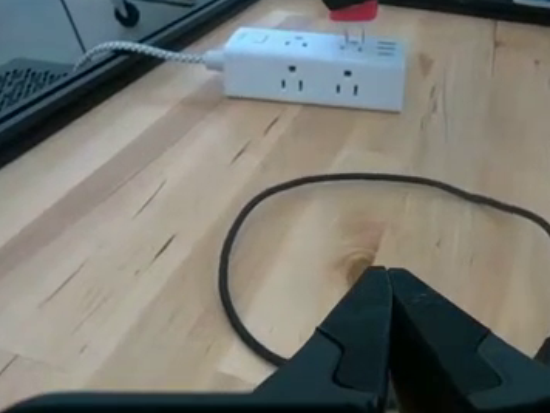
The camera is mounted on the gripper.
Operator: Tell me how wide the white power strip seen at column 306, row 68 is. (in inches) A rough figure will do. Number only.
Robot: 2
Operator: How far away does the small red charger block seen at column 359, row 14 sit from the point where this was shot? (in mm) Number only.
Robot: 336
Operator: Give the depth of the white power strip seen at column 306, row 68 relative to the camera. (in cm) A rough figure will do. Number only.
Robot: 36
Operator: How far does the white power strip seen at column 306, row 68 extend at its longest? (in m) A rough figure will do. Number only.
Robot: 0.13
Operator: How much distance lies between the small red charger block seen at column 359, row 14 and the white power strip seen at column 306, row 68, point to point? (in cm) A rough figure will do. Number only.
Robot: 5
